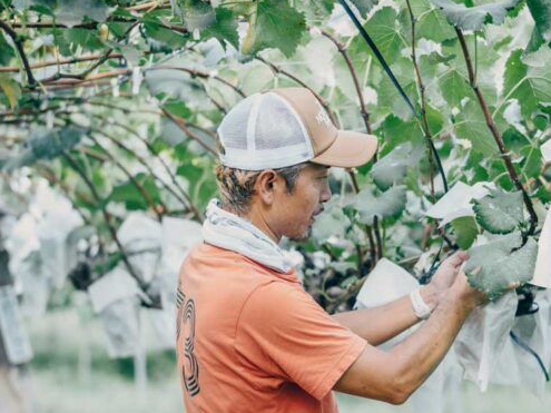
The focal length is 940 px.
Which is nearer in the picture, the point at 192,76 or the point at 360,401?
the point at 192,76

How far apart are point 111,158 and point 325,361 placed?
1.46 metres

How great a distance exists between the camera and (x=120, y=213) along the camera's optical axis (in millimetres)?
4026

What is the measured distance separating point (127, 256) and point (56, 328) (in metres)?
14.6

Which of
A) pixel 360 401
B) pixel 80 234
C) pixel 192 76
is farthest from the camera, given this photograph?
pixel 360 401

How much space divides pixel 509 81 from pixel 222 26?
0.54m

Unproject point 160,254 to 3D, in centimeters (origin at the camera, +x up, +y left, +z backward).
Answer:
(-15, 37, -307)

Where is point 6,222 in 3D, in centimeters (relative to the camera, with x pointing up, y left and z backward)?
(-7, 122, -434)

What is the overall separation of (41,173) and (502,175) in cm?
219

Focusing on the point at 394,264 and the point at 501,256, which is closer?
the point at 501,256

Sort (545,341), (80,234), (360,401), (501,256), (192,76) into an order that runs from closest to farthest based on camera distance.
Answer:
(501,256) → (545,341) → (192,76) → (80,234) → (360,401)

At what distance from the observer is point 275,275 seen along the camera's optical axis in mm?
1703

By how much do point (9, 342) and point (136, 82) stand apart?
2169 mm

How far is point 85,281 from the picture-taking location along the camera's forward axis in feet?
11.9

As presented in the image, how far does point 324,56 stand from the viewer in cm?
225

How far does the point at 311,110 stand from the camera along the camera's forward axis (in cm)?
178

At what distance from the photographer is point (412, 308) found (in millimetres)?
1804

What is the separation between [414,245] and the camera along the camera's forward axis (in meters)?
2.51

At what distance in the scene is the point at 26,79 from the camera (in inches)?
89.5

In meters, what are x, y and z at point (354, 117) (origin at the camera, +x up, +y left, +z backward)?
(0.22, -0.20, -2.35)

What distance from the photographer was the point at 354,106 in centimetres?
236

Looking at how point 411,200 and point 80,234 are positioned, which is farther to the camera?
point 80,234

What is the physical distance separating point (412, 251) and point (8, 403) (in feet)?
9.47
